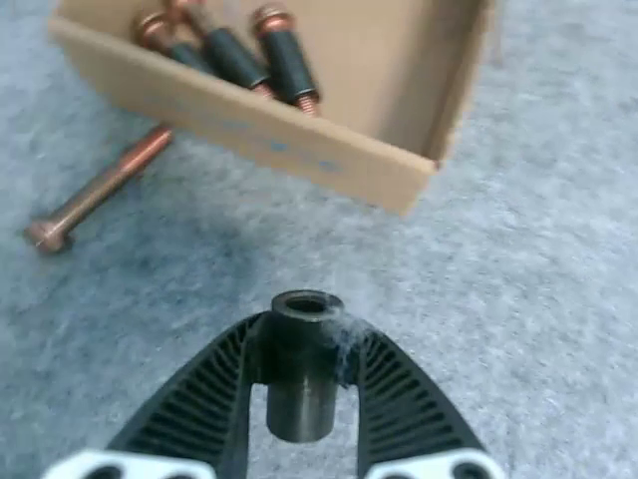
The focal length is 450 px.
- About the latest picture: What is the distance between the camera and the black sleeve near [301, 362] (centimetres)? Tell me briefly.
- Depth: 11.0 cm.
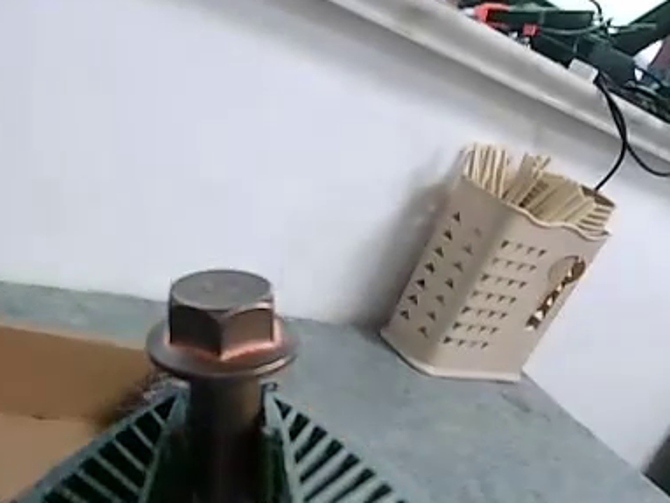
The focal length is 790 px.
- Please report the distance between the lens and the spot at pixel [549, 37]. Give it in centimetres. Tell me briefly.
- The spot at pixel [549, 37] sits about 63.7 cm away.
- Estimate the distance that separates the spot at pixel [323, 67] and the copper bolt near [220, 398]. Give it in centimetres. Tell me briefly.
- Roughly 44.0 cm.
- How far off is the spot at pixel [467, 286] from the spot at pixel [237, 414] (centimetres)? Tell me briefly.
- Close to 51.5 cm.
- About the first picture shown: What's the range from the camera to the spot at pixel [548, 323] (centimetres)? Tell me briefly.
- Maybe 19.6 cm.
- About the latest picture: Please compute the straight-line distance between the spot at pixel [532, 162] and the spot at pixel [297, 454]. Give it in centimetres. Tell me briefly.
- I get 59.3 cm.
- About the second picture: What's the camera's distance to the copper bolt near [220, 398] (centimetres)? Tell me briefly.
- Approximately 11.6 cm.
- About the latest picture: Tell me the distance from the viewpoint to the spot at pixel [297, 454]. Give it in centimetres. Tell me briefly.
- I'd say 10.3 cm.
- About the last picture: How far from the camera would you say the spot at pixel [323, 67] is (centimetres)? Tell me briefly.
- About 53.2 cm from the camera.
